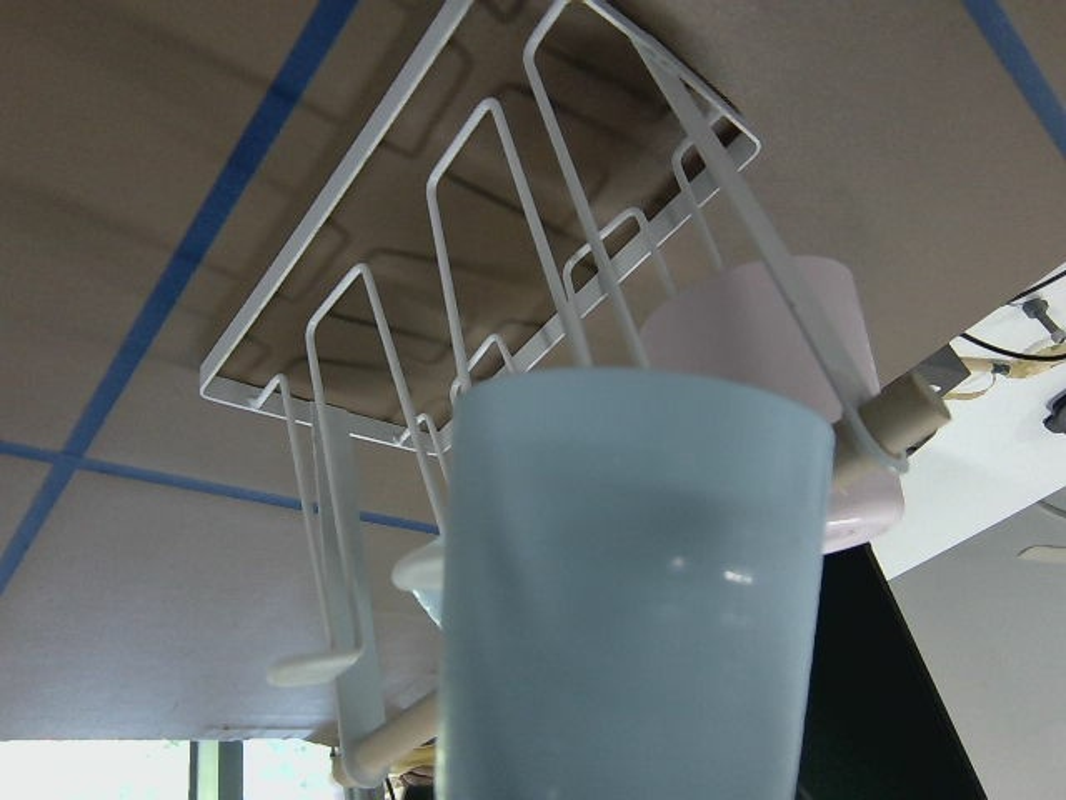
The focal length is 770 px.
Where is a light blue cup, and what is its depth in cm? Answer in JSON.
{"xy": [635, 542], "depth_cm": 10.7}
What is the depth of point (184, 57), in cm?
24.2
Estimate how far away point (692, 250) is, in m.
0.358
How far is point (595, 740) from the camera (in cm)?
10.5
